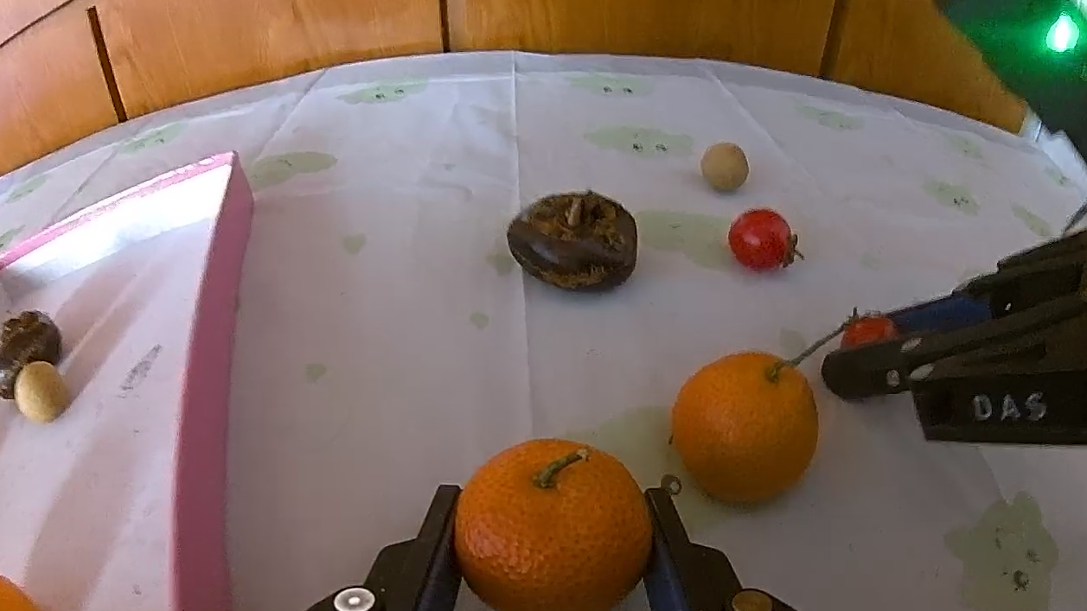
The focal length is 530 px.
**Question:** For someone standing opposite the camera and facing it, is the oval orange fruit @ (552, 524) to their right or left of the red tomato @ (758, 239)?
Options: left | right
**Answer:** right

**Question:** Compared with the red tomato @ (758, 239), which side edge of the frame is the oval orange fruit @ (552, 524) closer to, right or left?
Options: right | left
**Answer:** left

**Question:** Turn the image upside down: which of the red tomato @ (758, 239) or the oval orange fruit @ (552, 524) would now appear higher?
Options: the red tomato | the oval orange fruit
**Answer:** the oval orange fruit

